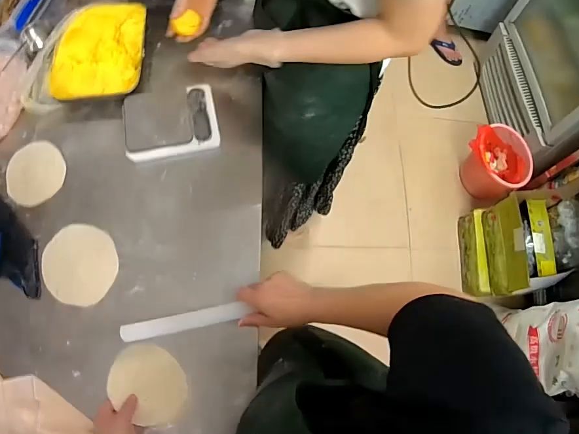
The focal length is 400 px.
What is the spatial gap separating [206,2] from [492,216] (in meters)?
1.234

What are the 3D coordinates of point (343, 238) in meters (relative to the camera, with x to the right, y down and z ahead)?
(0.203, 0.080, 1.512)

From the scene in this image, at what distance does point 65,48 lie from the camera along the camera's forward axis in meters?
0.684

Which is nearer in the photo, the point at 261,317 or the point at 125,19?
the point at 261,317

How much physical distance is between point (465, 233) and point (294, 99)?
3.618 feet

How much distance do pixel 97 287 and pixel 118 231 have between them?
0.340 ft

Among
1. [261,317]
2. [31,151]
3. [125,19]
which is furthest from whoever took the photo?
[125,19]

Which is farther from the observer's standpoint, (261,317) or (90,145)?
(90,145)

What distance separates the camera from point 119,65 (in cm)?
72.5

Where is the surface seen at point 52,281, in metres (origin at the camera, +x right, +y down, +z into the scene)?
(-0.409, 0.120, 0.610)

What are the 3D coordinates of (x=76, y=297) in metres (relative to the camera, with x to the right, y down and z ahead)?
(-0.359, 0.143, 0.609)

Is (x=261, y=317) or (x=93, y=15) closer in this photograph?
(x=261, y=317)

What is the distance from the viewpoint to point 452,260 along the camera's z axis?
151.9 centimetres

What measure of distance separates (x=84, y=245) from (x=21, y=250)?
0.426ft

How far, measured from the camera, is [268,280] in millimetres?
589

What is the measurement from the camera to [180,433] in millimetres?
571

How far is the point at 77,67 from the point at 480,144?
1.373m

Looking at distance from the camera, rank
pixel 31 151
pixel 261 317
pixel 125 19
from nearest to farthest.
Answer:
pixel 261 317
pixel 31 151
pixel 125 19

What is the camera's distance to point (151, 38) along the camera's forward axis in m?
0.781

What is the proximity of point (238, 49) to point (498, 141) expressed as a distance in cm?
134.6

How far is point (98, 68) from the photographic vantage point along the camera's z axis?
0.708 meters

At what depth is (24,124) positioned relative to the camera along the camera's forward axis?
2.220ft

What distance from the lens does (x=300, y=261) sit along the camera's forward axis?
1480 mm
